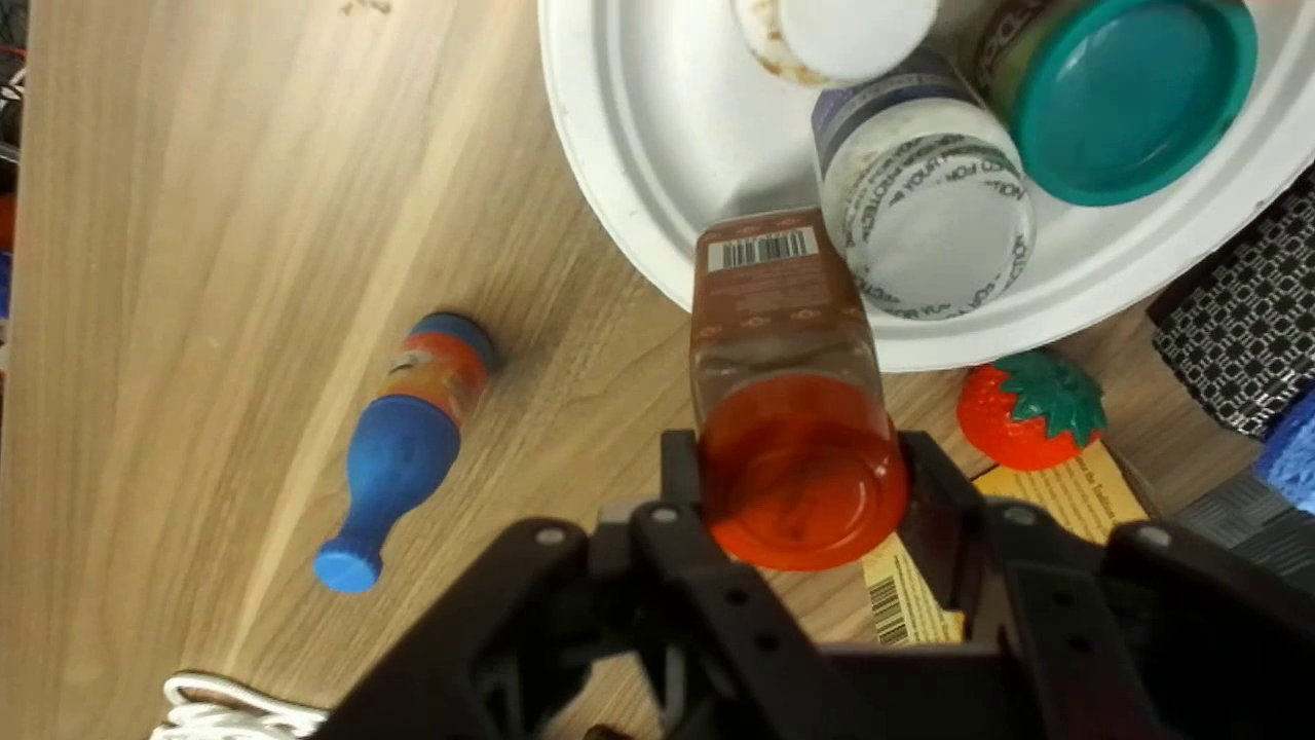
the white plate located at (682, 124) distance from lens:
9 inches
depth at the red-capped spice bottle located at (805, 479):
6 inches
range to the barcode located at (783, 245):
8 inches
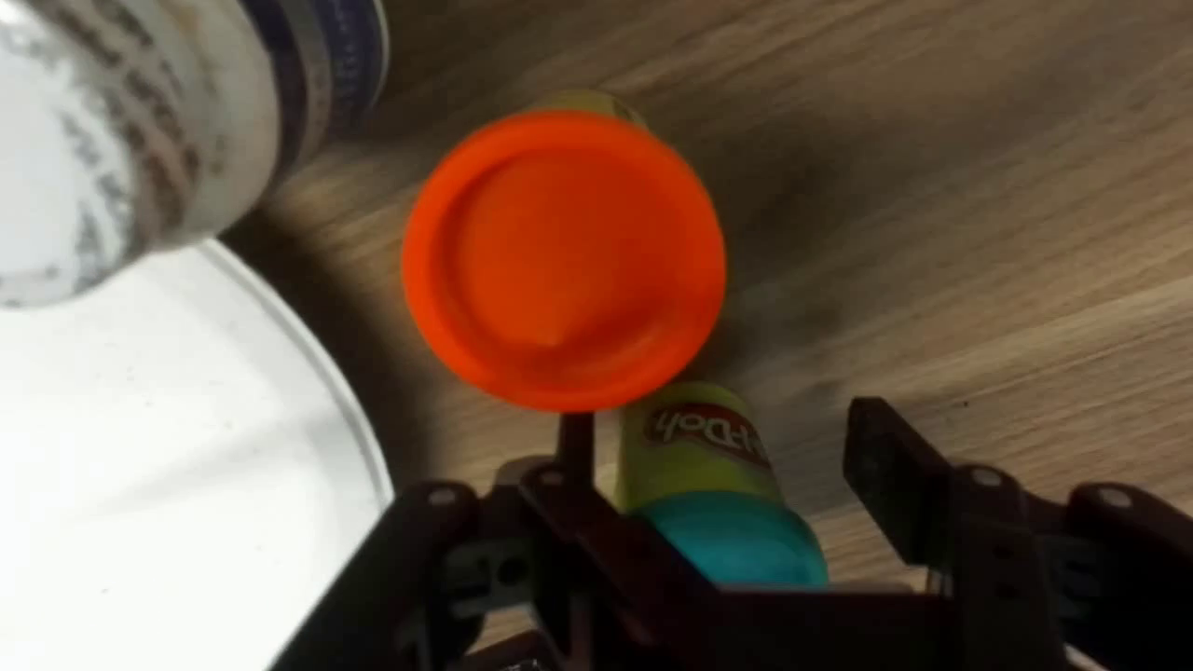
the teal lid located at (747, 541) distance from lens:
5 inches
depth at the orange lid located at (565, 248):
4 inches
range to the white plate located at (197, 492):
8 inches
